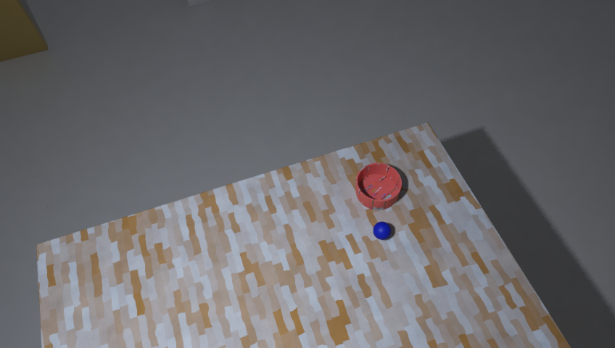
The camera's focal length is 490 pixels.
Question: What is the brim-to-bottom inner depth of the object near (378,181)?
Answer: 4.2 centimeters

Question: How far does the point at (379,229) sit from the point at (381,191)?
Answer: 13.0 centimeters

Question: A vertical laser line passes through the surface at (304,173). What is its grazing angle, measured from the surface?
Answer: 90°

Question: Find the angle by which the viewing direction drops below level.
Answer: 57°

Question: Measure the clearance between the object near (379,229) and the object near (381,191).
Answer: 4.3 centimeters

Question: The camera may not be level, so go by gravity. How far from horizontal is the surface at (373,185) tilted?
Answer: 0°

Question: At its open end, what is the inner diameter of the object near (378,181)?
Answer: 10.2 centimeters

